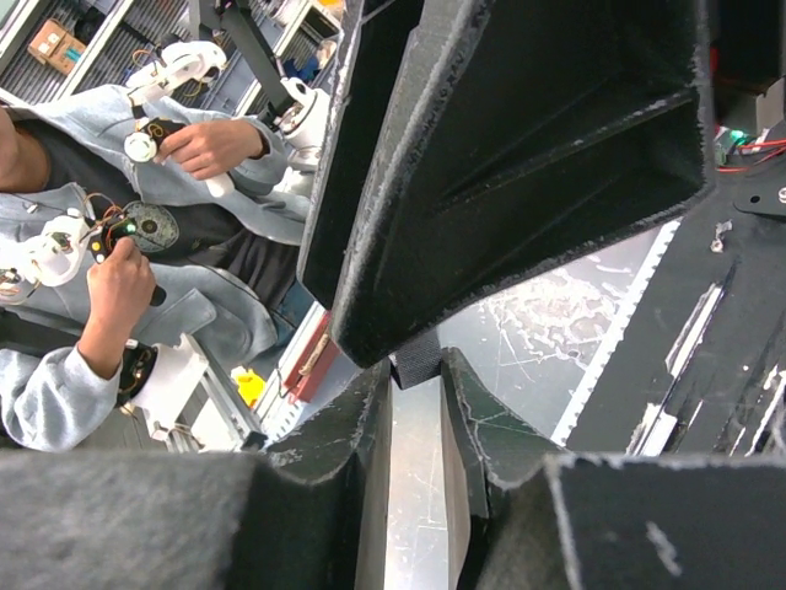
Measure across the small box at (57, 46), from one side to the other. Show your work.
Actual size ≈ 20.5 cm
Opposite edges: (45, 63), (69, 32)
Apparent size = √((69 - 45)² + (63 - 32)²) = 39 px
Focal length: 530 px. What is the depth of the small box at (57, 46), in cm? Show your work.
Depth = focal length · actual size / apparent size = 530 · 20.5 / 39 = 278.6 cm
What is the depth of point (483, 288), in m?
0.109
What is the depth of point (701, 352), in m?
0.361
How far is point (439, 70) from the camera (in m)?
0.080
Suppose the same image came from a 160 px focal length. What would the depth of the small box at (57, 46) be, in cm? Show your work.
Depth = focal length · actual size / apparent size = 160 · 20.5 / 39 = 84.1 cm
